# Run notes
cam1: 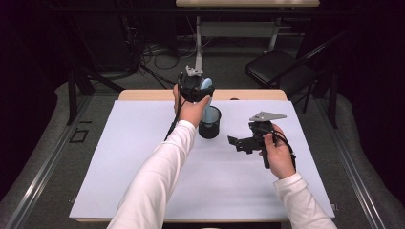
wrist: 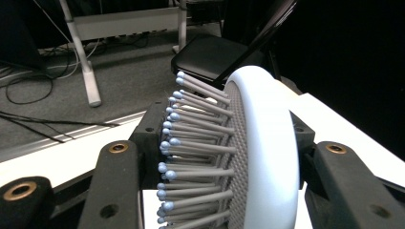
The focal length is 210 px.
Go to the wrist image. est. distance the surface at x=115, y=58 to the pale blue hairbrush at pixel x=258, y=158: 72.2 in
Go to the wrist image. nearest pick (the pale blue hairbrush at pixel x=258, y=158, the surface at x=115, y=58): the pale blue hairbrush at pixel x=258, y=158
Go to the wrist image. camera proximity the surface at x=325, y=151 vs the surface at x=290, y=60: the surface at x=325, y=151
